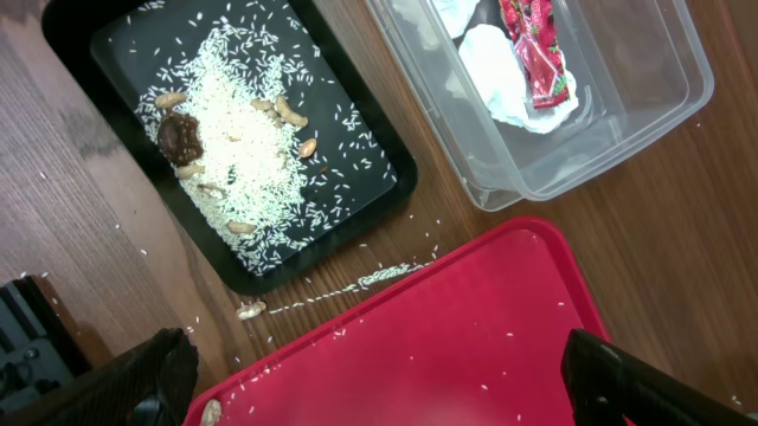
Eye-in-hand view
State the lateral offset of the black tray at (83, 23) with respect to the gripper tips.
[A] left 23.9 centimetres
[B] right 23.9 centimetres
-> [A] left 23.9 centimetres
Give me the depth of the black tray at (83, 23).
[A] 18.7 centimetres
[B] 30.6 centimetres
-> [B] 30.6 centimetres
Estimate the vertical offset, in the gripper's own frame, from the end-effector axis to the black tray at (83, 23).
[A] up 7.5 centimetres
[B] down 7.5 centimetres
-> [A] up 7.5 centimetres
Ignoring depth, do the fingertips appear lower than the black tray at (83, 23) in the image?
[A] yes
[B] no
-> [A] yes
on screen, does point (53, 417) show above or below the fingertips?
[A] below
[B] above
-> [A] below
